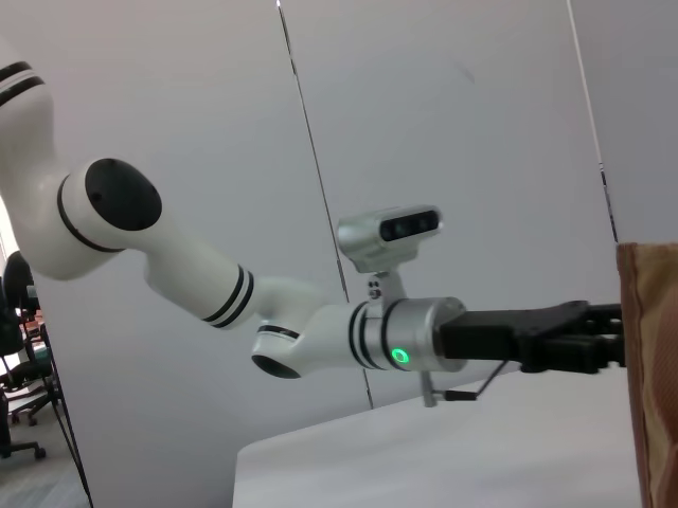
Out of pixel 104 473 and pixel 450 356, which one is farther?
pixel 104 473

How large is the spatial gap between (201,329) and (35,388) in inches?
167.33

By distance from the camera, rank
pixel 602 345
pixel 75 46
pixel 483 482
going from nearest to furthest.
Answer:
pixel 602 345 < pixel 483 482 < pixel 75 46

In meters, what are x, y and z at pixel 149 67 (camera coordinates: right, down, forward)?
(-0.257, -0.247, 0.847)

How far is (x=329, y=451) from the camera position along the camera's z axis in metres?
0.76

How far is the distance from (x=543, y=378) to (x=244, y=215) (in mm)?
453

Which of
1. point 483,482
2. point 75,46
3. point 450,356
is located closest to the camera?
point 450,356

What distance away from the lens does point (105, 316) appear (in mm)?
860

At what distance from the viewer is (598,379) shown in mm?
796

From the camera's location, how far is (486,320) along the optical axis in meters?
0.49

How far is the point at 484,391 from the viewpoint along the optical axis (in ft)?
2.76

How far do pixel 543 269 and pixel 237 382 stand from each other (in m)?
0.46

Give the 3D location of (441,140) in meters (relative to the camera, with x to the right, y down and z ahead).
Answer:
(0.132, -0.161, 0.895)

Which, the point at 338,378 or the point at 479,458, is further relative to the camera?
the point at 338,378

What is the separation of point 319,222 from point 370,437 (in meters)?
0.29

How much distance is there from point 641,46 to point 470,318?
51.3 cm

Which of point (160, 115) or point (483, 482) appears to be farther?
point (160, 115)

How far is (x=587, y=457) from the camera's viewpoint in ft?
1.93

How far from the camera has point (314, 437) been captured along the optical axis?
820mm

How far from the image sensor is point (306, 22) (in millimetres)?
868

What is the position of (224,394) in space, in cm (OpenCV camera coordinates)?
(-16.7, 19.0, 88.2)

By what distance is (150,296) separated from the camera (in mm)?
865

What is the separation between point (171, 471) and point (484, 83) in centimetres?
68.7
